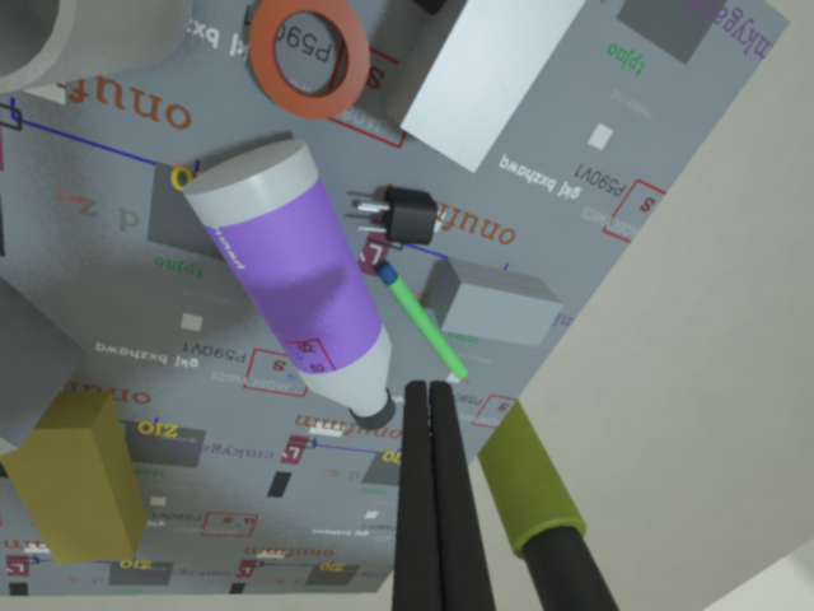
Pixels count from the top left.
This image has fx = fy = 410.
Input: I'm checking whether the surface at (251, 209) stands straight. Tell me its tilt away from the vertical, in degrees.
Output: 88°
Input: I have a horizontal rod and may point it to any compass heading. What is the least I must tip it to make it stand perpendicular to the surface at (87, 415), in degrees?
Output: 0°
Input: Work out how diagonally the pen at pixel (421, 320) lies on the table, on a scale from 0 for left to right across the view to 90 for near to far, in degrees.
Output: 59°
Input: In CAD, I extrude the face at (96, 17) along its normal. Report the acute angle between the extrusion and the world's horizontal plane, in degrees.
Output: 0°
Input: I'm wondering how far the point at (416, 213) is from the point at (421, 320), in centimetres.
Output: 8.3 centimetres
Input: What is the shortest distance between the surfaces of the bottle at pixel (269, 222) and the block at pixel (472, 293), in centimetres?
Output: 3.2 centimetres
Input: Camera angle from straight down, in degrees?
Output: 35°
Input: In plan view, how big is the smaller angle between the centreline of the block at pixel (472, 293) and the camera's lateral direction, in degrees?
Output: 18°
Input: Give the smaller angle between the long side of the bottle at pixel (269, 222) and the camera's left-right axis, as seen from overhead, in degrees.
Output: 73°
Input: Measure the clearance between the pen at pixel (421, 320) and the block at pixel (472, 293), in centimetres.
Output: 0.6 centimetres
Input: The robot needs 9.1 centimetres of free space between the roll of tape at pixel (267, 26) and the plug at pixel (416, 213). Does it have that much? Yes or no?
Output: no
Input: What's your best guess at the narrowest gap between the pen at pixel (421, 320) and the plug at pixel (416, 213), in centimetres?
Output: 2.1 centimetres
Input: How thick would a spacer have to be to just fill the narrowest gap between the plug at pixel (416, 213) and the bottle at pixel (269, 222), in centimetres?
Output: 0.8 centimetres
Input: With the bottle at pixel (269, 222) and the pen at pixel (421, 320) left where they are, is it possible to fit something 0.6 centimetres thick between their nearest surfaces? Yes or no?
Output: yes
